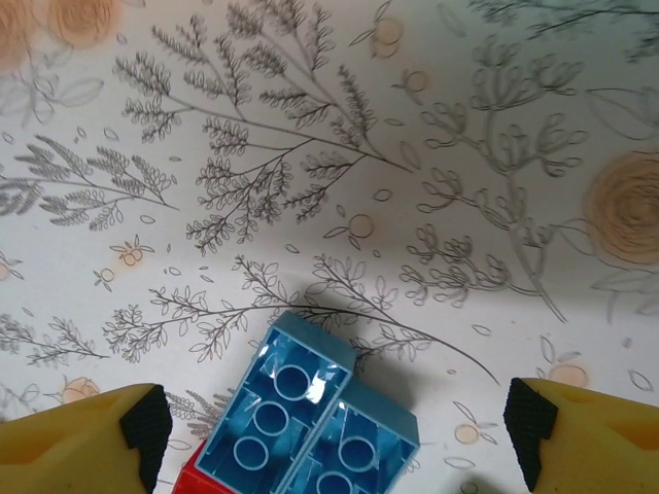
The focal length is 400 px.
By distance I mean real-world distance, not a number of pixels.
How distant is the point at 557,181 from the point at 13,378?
0.242 m

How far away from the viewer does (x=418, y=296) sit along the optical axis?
0.493 feet

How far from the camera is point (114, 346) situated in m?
0.171

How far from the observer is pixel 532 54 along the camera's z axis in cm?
13.5

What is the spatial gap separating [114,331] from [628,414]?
0.580ft

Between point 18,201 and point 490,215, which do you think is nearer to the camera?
point 490,215

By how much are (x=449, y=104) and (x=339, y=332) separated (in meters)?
0.093

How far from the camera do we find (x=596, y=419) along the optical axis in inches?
2.69

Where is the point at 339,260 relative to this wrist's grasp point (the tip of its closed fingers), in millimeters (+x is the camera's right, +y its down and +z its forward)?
(1, -30, 60)

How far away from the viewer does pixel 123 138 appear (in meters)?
0.160

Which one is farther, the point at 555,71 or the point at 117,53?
the point at 117,53

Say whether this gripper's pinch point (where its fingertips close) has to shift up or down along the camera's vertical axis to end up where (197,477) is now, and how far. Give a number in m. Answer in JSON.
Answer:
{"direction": "down", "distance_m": 0.048}

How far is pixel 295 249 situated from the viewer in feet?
0.509

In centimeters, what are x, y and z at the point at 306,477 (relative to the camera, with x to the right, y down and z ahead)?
(-1.0, 8.9, 15.4)

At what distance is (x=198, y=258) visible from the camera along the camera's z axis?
0.161m

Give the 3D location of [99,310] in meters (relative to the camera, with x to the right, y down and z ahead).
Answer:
(-0.100, 0.027, 0.170)

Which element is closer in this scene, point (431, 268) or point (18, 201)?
point (431, 268)

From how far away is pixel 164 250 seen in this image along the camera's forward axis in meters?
0.163

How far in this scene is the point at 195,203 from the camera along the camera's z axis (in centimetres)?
15.9

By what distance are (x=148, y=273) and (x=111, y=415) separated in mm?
100

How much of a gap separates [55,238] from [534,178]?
192 millimetres

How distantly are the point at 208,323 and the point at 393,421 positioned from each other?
0.267ft

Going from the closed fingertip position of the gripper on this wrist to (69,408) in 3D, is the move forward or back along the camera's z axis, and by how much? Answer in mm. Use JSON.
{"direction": "back", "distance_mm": 17}

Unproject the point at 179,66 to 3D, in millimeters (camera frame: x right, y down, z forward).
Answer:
(-59, -69, 153)

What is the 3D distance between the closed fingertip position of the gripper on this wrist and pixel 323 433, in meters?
0.074
